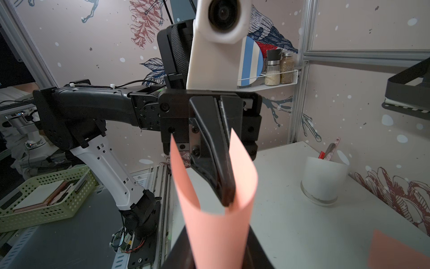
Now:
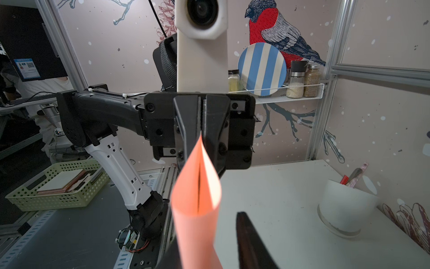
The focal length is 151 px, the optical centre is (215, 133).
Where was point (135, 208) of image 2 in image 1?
[128, 208]
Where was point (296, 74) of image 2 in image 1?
[272, 62]
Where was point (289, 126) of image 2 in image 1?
[270, 114]
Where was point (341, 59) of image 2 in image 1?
[311, 45]
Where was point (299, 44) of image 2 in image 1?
[273, 33]
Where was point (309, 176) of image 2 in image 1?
[291, 157]
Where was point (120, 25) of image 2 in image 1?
[90, 23]
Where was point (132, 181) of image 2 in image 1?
[124, 182]
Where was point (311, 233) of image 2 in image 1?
[297, 207]
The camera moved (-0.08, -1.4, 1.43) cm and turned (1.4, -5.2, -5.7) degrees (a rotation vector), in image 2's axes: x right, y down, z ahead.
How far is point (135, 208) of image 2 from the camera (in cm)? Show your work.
In image 1: (128, 208)
Lens distortion: small, but non-square pixels can throw off triangulation
Depth ~ 41.4 cm
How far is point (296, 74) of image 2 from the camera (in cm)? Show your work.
In image 1: (272, 62)
Lens distortion: small, but non-square pixels can throw off triangulation
Depth ~ 57.9 cm
